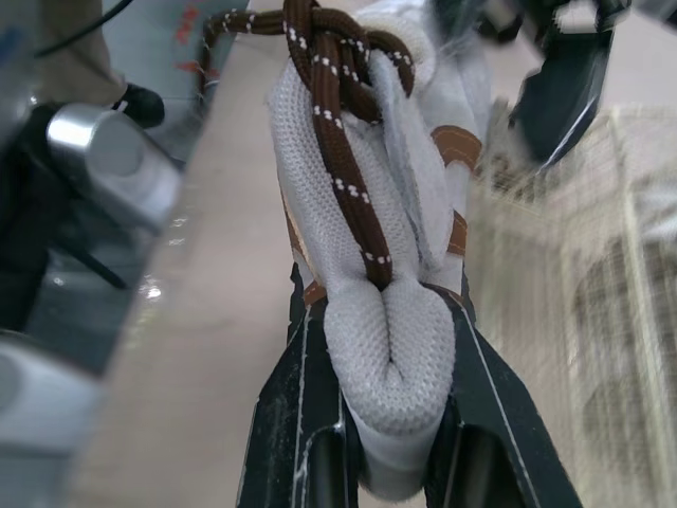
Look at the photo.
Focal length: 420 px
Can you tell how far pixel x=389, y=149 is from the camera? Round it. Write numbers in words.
eight centimetres
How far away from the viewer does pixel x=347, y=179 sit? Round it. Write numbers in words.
seven centimetres
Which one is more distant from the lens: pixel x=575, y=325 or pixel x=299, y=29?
pixel x=575, y=325
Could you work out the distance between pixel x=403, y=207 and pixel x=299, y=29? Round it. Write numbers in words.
four centimetres
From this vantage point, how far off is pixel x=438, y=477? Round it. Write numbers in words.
six centimetres
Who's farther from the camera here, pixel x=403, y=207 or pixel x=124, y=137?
pixel x=124, y=137
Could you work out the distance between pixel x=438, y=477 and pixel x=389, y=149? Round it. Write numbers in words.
five centimetres
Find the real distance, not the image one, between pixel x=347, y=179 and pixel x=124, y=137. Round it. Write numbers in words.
thirty-nine centimetres
